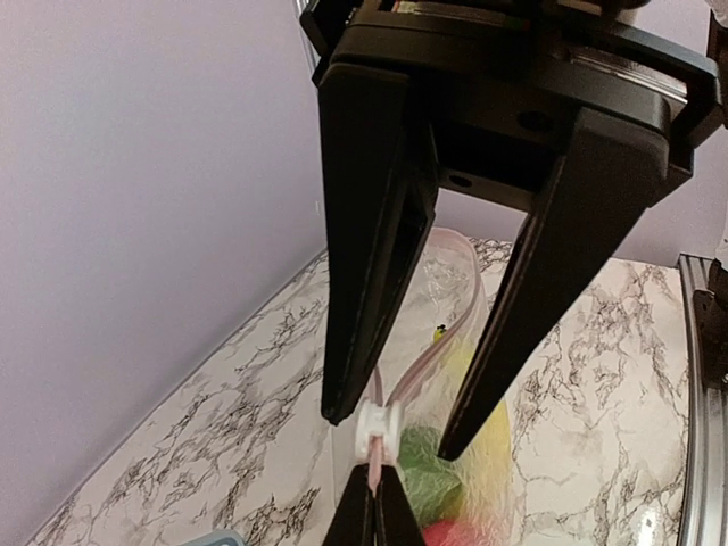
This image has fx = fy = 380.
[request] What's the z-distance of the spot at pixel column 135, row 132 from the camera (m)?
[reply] About 0.47 meters
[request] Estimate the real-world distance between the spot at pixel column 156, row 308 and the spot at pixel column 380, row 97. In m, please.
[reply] About 0.60 meters
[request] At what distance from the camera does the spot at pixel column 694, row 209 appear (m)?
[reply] About 0.51 meters
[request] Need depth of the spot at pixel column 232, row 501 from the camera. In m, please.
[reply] About 0.39 meters
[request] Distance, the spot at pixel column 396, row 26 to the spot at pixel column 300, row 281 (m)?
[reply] About 0.71 meters
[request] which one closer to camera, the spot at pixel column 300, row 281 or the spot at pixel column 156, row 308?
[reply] The spot at pixel column 156, row 308
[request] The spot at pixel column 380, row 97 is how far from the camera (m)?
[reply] About 0.07 meters
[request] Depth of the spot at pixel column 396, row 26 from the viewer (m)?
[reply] About 0.07 meters
